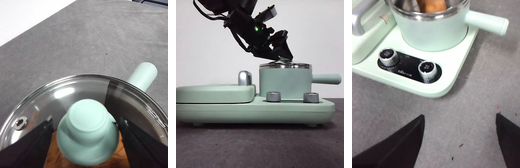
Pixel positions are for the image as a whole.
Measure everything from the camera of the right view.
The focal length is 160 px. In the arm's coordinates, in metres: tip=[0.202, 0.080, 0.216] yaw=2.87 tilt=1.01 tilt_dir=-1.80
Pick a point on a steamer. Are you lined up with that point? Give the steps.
Steamer: pixel (434, 29)
Going straight down, the gripper lands at: (465, 165)
Error right in the image ≈ -0.050 m
Error up in the image ≈ 0.201 m
Image right, in the arm's axes = (cos(yaw), sin(yaw)) = (cos(2.87), sin(2.87)) = (-0.963, 0.268)
Image up, in the arm's axes = (-sin(yaw), cos(yaw)) = (-0.268, -0.963)
Move = error right × image right + error up × image up = -0.050 × (-0.963, 0.268) + 0.201 × (-0.268, -0.963) = (-0.006, -0.207) m
Goal = tip + move = (0.202, 0.080) + (-0.006, -0.207) = (0.196, -0.127) m
Distance to move = √((-0.006)² + (-0.207)²) = 0.207 m
Lined up (within 0.02 m)? 0.207 ≥ 0.02, so no
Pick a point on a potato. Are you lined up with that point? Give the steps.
Potato: pixel (431, 2)
Going straight down, the gripper lands at: (465, 165)
Error right in the image ≈ -0.056 m
Error up in the image ≈ 0.251 m
Image right, in the arm's axes = (cos(yaw), sin(yaw)) = (cos(2.87), sin(2.87)) = (-0.963, 0.268)
Image up, in the arm's axes = (-sin(yaw), cos(yaw)) = (-0.268, -0.963)
Move = error right × image right + error up × image up = -0.056 × (-0.963, 0.268) + 0.251 × (-0.268, -0.963) = (-0.013, -0.257) m
Goal = tip + move = (0.202, 0.080) + (-0.013, -0.257) = (0.189, -0.177) m
Distance to move = √((-0.013)² + (-0.257)²) = 0.257 m
Lined up (within 0.02 m)? 0.257 ≥ 0.02, so no
